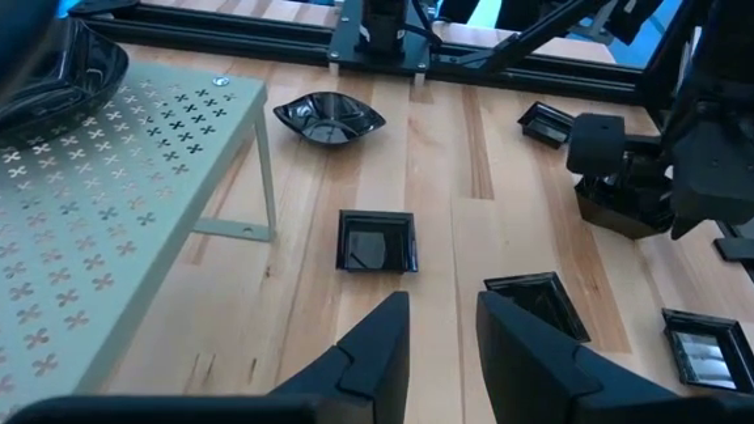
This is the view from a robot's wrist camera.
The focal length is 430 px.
Query: If the two vertical halves of the frame changed places, would the glossy black wavy-rimmed plate near x=73, y=80 be found to the left of the centre line?
Result: no
Query: If the glossy black wavy-rimmed plate near x=73, y=80 gets towed away from the middle of the image, which side goes first, right or left?
Result: left
